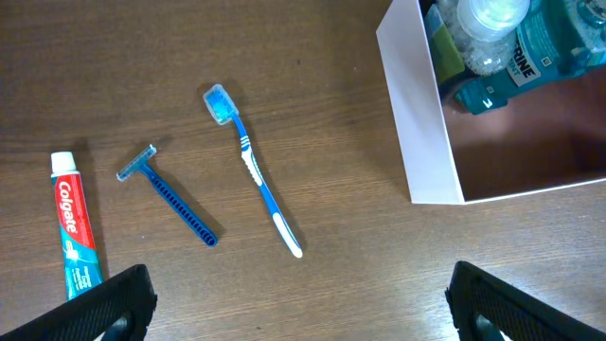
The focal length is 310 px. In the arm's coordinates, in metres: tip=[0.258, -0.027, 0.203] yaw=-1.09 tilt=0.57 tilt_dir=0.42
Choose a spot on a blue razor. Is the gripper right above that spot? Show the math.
Blue razor: pixel (137, 165)
Going straight down, the gripper lands at: (293, 229)
Error right in the picture ≈ -0.152 m
Error up in the picture ≈ 0.060 m
Picture right, in the arm's axes = (cos(yaw), sin(yaw)) = (cos(-1.09), sin(-1.09)) = (0.462, -0.887)
Picture up, in the arm's axes = (-sin(yaw), cos(yaw)) = (0.887, 0.462)
Move = error right × picture right + error up × picture up = -0.152 × (0.462, -0.887) + 0.060 × (0.887, 0.462) = (-0.017, 0.163) m
Goal = tip + move = (0.258, -0.027) + (-0.017, 0.163) = (0.241, 0.136) m
Length of the move = √((-0.017)² + 0.163²) = 0.164 m
Lined up (within 0.02 m)? 0.164 ≥ 0.02, so no
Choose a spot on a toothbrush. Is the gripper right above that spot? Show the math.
Toothbrush: pixel (220, 103)
Going straight down, the gripper lands at: (293, 229)
Error right in the picture ≈ -0.075 m
Error up in the picture ≈ 0.122 m
Picture right, in the arm's axes = (cos(yaw), sin(yaw)) = (cos(-1.09), sin(-1.09)) = (0.462, -0.887)
Picture up, in the arm's axes = (-sin(yaw), cos(yaw)) = (0.887, 0.462)
Move = error right × picture right + error up × picture up = -0.075 × (0.462, -0.887) + 0.122 × (0.887, 0.462) = (0.074, 0.123) m
Goal = tip + move = (0.258, -0.027) + (0.074, 0.123) = (0.332, 0.096) m
Length of the move = √(0.074² + 0.123²) = 0.144 m
Lined up (within 0.02 m)? 0.144 ≥ 0.02, so no
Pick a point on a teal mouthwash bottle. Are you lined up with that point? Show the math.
Teal mouthwash bottle: pixel (561, 32)
Going straight down, the gripper lands at: (293, 229)
Error right in the picture ≈ 0.178 m
Error up in the picture ≈ 0.142 m
Picture right, in the arm's axes = (cos(yaw), sin(yaw)) = (cos(-1.09), sin(-1.09)) = (0.462, -0.887)
Picture up, in the arm's axes = (-sin(yaw), cos(yaw)) = (0.887, 0.462)
Move = error right × picture right + error up × picture up = 0.178 × (0.462, -0.887) + 0.142 × (0.887, 0.462) = (0.208, -0.092) m
Goal = tip + move = (0.258, -0.027) + (0.208, -0.092) = (0.466, -0.119) m
Length of the move = √(0.208² + (-0.092)²) = 0.227 m
Lined up (within 0.02 m)? 0.227 ≥ 0.02, so no
